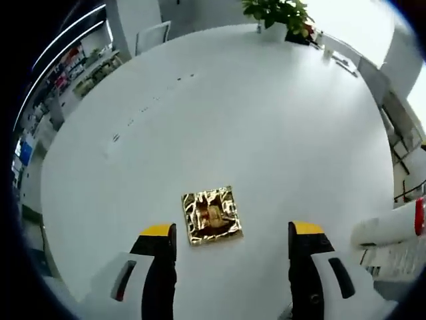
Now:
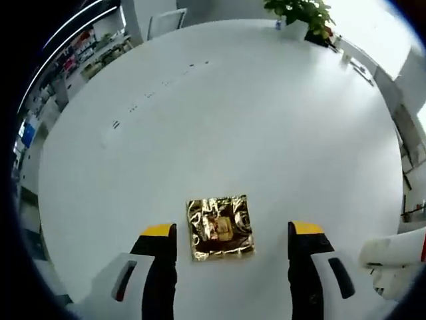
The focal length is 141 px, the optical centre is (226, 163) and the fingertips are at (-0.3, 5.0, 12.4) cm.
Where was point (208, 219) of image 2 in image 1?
[200, 208]
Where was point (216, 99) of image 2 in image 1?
[204, 106]
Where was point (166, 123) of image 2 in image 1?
[161, 133]
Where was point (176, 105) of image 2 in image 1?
[169, 116]
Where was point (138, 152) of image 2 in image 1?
[138, 159]
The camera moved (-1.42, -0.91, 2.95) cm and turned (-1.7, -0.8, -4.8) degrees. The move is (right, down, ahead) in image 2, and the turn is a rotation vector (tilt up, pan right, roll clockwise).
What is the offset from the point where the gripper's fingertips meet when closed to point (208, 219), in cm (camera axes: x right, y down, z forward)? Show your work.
In image 1: (200, 208)
Lens distortion: small
With the camera's turn undone = (200, 208) rotated by (1.7, 0.8, 4.8) degrees = (199, 201)
Parallax in y = 201 - 219 = -18 px
Pixels from centre = 201 - 163 = 38 px
Depth = (focal length · move down - pixels from centre · move ahead) / parallax = (141 · (-0.91) - 38 · 2.95) / (-18) = (-128.31 - 112.1) / (-18) = -240.41 / (-18) = 13.4 cm
Right of the camera ≈ -1.8 cm
Down from the camera ≈ 5.5 cm
Offset = (right, down, depth) - fingertips = (-1.8, 5.5, 13.4) - (-0.3, 5.0, 12.4) = (-1.5, 0.5, 1.0) cm
If I closed now, would that point be between the fingertips? maybe
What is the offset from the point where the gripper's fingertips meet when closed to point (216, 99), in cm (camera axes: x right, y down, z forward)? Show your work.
In image 1: (204, 106)
Lens distortion: small
With the camera's turn undone = (204, 106) rotated by (1.7, 0.8, 4.8) degrees = (211, 100)
Parallax in x = 211 - 216 = -5 px, too small to triangulate
Depth ≈ 19.9 cm
Right of the camera ≈ -1.5 cm
Down from the camera ≈ -9.8 cm
Offset = (right, down, depth) - fingertips = (-1.5, -9.8, 19.9) - (-0.3, 5.0, 12.4) = (-1.2, -14.8, 7.5) cm
If I closed now, would that point be between the fingertips? no
